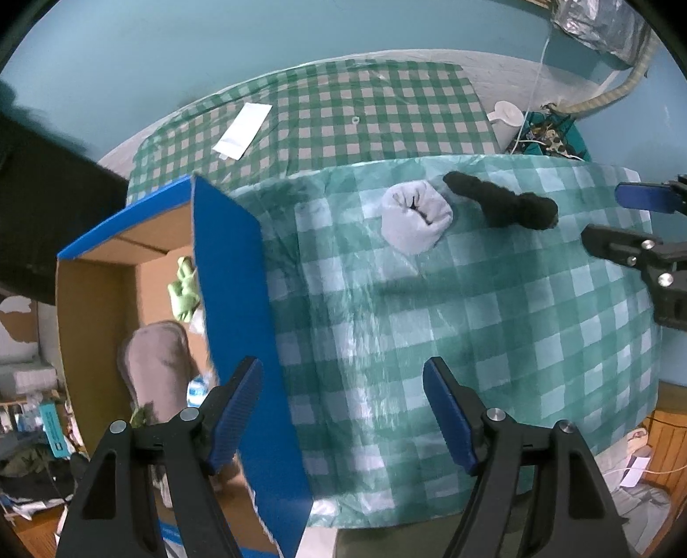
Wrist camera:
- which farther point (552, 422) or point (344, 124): Point (344, 124)
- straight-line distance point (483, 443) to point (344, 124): 73.7 centimetres
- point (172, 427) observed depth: 6.3 centimetres
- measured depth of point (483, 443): 6.1 centimetres
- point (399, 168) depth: 24.9 centimetres
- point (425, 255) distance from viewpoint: 23.8 centimetres
